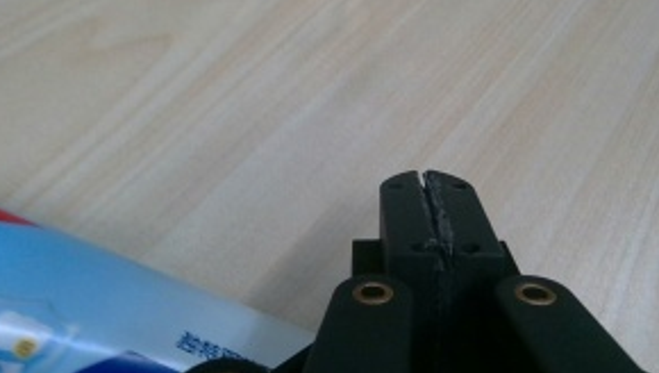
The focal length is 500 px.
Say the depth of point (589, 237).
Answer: approx. 13.5 cm
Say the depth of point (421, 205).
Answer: approx. 9.1 cm
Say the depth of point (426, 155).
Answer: approx. 14.5 cm
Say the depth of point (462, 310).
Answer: approx. 7.8 cm
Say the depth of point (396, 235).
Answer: approx. 8.3 cm
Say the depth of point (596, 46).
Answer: approx. 16.9 cm
